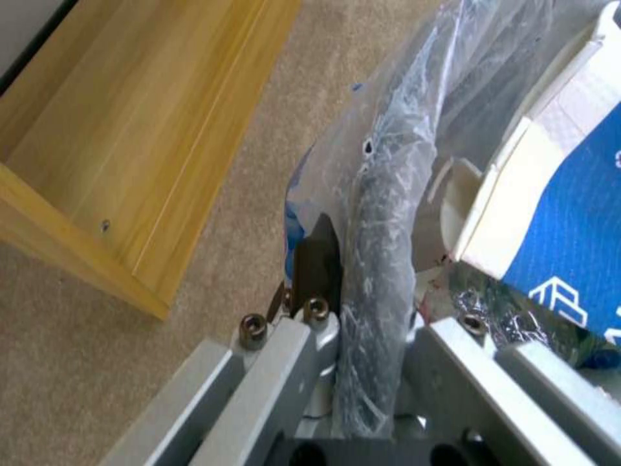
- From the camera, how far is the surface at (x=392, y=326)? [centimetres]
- Close to 9.0 cm.
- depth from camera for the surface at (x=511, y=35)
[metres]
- Roughly 0.125 m from the viewpoint.
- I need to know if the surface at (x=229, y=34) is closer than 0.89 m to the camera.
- Yes
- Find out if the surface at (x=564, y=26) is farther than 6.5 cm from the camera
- Yes
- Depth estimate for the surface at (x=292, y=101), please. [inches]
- Roughly 21.7 in.
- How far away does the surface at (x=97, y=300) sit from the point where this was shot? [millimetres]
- 466 mm, roughly.
